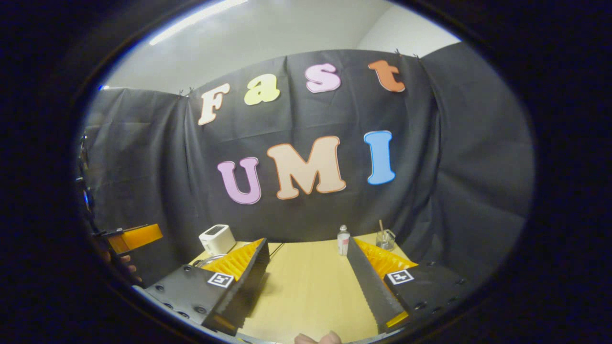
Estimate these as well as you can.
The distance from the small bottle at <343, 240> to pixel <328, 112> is 74 cm.
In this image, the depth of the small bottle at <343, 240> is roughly 65 cm.
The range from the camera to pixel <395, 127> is 73 cm.
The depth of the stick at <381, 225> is 66 cm.
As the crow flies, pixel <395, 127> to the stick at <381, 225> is 61 cm.
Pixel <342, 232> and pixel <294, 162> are 46 cm apart.
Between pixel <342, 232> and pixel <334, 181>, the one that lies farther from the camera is pixel <334, 181>.
